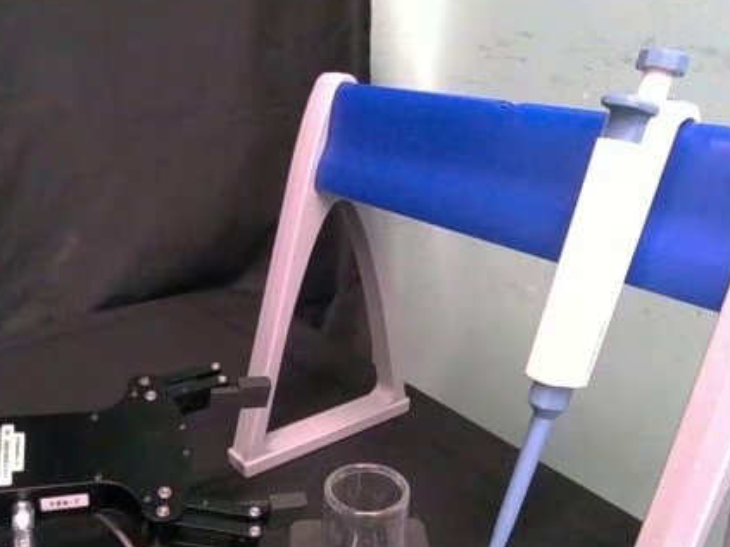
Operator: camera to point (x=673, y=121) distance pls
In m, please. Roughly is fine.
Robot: 0.28 metres from the camera.
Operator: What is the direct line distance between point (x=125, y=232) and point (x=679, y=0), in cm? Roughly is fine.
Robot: Looks like 59 centimetres.
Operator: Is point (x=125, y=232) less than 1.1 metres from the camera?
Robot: yep
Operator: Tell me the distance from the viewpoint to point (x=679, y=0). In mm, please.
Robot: Approximately 673 millimetres.
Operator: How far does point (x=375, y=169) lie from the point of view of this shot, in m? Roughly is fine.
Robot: It's 0.41 metres away.
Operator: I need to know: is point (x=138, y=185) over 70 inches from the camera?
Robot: nope
